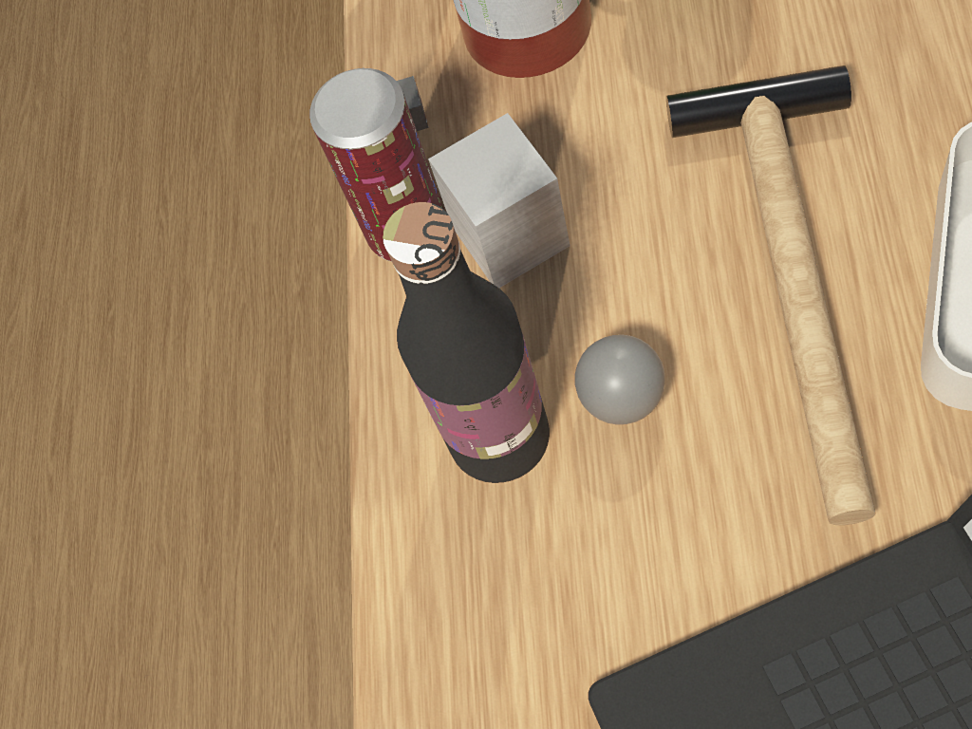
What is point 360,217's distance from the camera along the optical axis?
75.5 cm

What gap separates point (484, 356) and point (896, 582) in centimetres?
25.1

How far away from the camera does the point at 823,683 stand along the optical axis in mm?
639

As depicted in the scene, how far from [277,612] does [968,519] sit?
1.053m

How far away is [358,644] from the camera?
698 millimetres

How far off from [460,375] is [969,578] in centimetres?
28.6

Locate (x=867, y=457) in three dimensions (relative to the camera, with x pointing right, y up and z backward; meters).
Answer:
(0.210, -0.051, -0.697)

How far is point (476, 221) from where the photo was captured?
27.97 inches

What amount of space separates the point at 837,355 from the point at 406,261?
0.294 metres

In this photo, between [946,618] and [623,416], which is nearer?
[946,618]

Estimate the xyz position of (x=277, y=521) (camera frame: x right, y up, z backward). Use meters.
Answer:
(-0.263, -0.198, -1.596)

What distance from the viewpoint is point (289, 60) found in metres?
1.906

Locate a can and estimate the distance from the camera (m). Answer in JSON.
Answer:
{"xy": [372, 148], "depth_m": 0.681}

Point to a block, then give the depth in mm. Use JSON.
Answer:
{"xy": [501, 200], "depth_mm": 714}

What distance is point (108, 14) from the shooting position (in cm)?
200.3

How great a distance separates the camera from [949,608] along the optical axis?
644mm

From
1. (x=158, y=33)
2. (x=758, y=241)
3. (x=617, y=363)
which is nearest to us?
(x=617, y=363)

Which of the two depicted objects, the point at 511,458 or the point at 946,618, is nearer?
the point at 946,618

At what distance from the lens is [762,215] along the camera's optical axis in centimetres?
75.3
